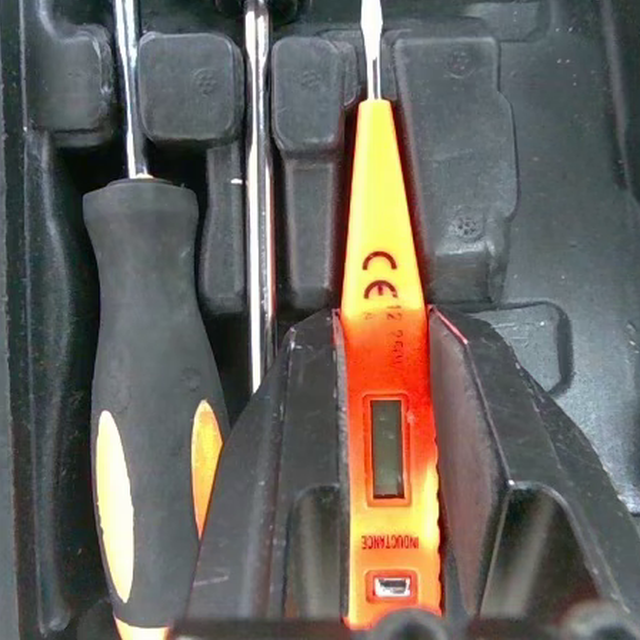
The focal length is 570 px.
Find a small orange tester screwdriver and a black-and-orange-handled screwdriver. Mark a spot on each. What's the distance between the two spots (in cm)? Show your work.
Small orange tester screwdriver: at (385, 282), depth: about 9.8 cm
Black-and-orange-handled screwdriver: at (155, 385), depth: about 9.4 cm
Offset in the image plane: about 4.2 cm
Depth offset = 9.8 - 9.4 = 0.4 cm
Total distance = sqrt(offset in the image plane^2 + depth offset^2) = sqrt(4.2^2 + 0.4^2) = 4.2 cm
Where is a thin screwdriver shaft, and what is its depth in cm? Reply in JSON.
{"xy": [256, 169], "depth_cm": 10.1}
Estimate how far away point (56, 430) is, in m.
0.095
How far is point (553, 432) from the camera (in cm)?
6.7
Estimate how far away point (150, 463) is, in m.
0.091
